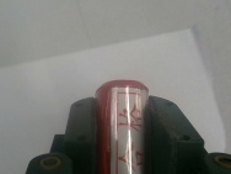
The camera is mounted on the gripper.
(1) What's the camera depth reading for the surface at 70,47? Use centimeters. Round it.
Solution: It's 16 cm away.
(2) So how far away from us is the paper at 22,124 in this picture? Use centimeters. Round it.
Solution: 14 cm.
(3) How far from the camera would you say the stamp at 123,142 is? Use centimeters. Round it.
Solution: That's 9 cm.
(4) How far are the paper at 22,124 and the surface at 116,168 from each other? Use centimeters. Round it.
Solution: 7 cm or so.
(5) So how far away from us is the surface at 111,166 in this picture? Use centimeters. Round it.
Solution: Close to 9 cm.
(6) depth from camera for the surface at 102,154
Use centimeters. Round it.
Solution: 9 cm, roughly.
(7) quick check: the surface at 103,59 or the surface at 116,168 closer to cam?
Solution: The surface at 116,168.
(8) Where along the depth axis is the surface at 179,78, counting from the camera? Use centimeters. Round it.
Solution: Close to 16 cm.
